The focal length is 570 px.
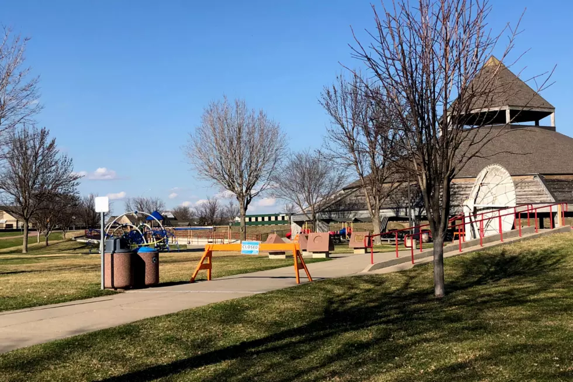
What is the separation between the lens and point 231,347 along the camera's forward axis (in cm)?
759

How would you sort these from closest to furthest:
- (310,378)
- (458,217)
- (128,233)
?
(310,378) < (458,217) < (128,233)

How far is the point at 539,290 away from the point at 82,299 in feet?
30.3

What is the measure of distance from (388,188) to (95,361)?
3679cm

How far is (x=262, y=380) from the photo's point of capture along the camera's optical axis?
5953 millimetres

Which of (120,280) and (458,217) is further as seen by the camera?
(458,217)

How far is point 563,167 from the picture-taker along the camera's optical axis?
42.3 meters

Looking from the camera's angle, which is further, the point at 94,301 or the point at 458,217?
the point at 458,217

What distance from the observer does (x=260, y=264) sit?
66.2ft

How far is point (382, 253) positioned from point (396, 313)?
46.5ft

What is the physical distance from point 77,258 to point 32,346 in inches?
941

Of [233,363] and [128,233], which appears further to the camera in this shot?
[128,233]

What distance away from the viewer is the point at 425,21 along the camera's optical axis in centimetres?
1091

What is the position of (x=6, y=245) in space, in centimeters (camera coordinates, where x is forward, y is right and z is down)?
(5684, -2820, 553)

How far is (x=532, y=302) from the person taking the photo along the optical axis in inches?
394

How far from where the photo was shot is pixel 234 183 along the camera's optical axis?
146ft

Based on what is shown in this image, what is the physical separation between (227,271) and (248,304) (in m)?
7.29

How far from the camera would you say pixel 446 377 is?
5.57 meters

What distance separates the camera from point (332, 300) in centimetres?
1121

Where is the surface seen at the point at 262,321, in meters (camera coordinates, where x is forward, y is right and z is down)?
(9.20, -0.39, 2.12)

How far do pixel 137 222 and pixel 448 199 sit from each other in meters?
30.1

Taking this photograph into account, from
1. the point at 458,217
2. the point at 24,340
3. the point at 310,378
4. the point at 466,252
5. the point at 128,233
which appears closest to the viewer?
the point at 310,378

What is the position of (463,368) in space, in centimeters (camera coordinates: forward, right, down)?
(588, 185, 184)
